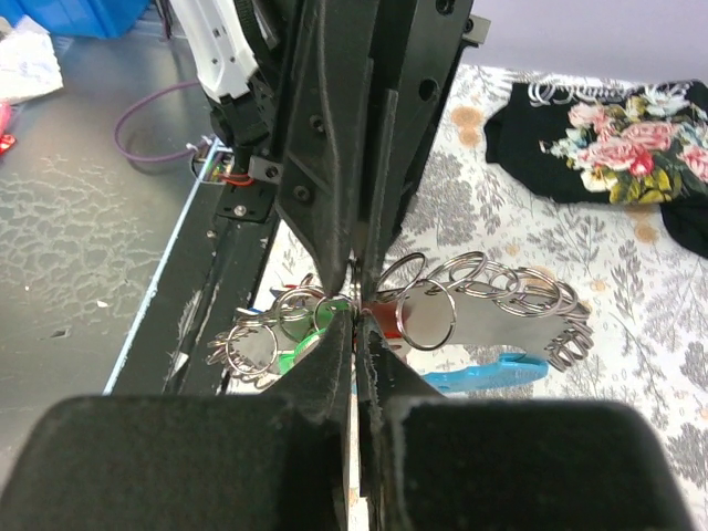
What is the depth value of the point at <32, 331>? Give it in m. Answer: 0.513 metres
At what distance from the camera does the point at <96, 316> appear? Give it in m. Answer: 0.518 metres
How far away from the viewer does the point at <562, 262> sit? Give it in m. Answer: 0.533 metres
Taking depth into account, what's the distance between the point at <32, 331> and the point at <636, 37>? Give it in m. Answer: 0.940 metres
